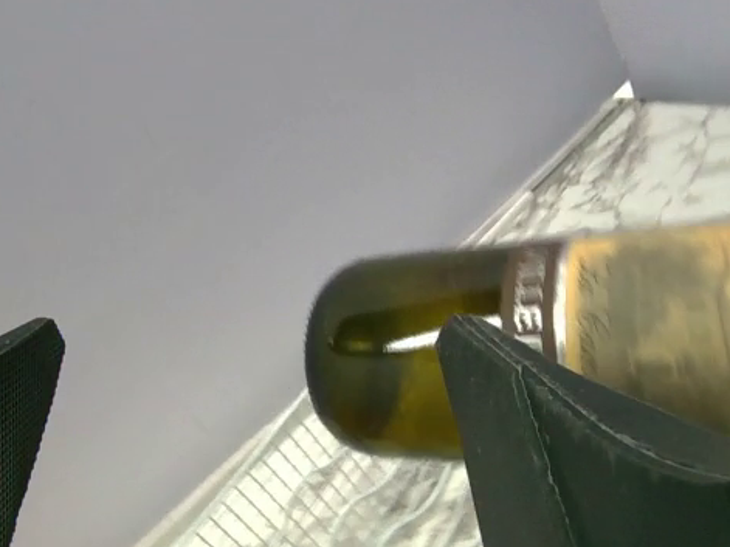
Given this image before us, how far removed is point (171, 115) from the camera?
573mm

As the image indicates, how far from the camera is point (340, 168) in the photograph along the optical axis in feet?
2.25

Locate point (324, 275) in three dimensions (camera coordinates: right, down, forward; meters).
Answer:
(-0.044, 0.001, 0.712)

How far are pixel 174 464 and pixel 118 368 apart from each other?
0.13 metres

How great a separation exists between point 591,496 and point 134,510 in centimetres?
66.3

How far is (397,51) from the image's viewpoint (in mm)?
687

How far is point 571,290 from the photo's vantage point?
0.622ft

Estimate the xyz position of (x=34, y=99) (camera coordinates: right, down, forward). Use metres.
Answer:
(-0.263, -0.138, 0.502)

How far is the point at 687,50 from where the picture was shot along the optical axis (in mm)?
800

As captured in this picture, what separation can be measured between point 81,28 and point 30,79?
0.06 metres

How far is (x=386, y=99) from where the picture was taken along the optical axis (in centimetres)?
69.5

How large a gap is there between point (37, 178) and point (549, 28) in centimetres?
59.1

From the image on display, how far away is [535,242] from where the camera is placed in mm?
212

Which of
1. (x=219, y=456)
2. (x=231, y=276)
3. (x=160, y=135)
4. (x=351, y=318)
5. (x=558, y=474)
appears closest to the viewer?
(x=558, y=474)

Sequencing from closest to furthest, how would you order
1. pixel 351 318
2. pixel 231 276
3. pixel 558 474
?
pixel 558 474 < pixel 351 318 < pixel 231 276

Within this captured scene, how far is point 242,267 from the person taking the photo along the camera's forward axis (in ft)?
2.15

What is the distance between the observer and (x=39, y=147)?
1.690 ft

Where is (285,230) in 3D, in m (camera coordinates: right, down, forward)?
(-0.081, -0.044, 0.670)

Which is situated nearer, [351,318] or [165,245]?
[351,318]

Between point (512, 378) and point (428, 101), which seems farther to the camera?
point (428, 101)

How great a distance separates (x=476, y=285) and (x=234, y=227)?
0.46 meters

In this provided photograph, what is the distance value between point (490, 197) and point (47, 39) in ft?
1.70

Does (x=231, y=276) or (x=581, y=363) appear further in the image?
(x=231, y=276)
